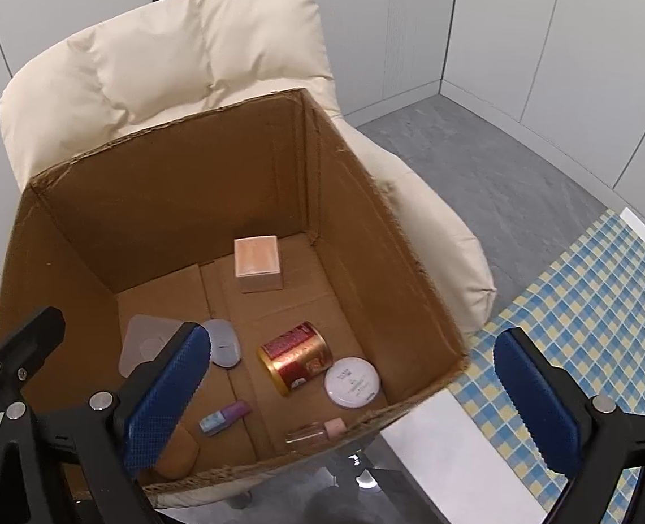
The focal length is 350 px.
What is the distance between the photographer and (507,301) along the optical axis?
33.10 inches

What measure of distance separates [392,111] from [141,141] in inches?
49.90

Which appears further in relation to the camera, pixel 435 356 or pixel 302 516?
pixel 302 516

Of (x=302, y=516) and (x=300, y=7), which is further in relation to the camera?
(x=302, y=516)

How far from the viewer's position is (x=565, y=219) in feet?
3.191

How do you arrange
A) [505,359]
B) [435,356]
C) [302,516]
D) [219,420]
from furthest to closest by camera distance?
[302,516] → [219,420] → [435,356] → [505,359]

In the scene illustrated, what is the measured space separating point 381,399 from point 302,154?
27.4cm

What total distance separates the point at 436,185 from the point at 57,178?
3.477 feet

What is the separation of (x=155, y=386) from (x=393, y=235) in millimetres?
179

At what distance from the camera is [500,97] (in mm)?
1160

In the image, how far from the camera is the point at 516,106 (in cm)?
112.3

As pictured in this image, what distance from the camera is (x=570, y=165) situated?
1.046 meters

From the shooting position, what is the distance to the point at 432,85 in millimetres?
1353

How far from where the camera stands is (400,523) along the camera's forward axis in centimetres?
57.1

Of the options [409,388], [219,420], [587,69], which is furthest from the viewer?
[587,69]

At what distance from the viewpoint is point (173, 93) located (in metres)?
0.426

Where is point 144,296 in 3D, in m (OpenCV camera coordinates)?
(-0.233, 0.049, 0.413)

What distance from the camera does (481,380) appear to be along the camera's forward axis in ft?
1.013

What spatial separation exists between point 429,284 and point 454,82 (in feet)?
4.835

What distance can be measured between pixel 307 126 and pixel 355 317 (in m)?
0.209

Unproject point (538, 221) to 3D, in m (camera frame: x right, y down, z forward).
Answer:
(0.706, -0.121, 0.979)

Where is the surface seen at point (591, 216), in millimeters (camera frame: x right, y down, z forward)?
(961, -142, 972)

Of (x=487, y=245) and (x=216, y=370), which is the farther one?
(x=487, y=245)
